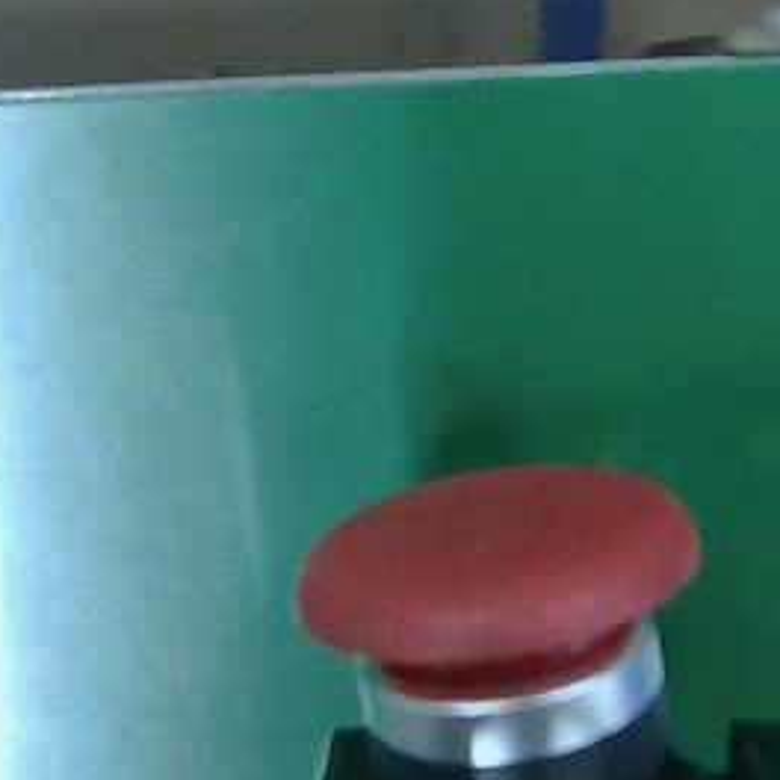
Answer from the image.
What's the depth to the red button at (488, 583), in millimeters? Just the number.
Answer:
133
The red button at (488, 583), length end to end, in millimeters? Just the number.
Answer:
40
